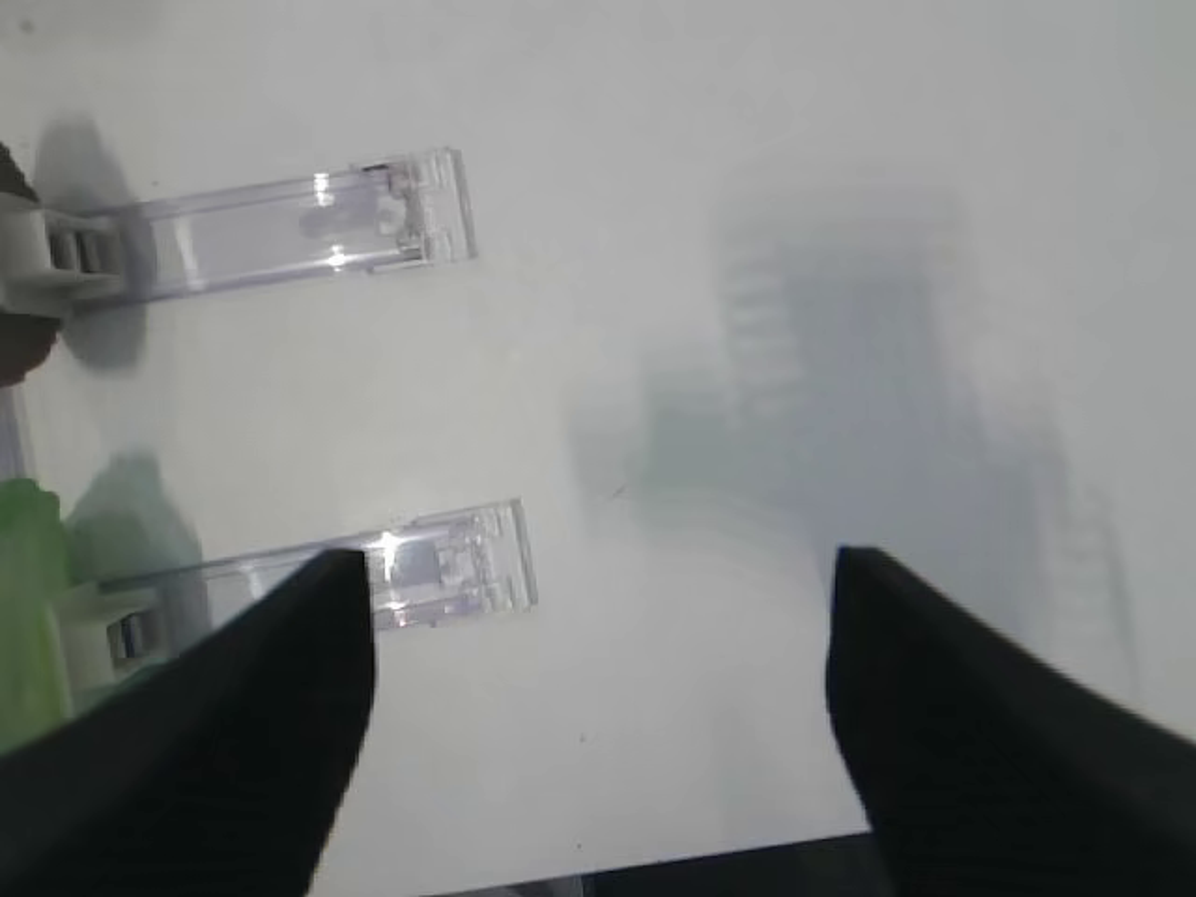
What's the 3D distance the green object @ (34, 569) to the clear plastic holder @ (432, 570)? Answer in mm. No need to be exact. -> 120 millimetres
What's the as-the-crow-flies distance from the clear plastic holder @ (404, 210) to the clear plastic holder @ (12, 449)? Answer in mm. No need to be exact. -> 160 millimetres
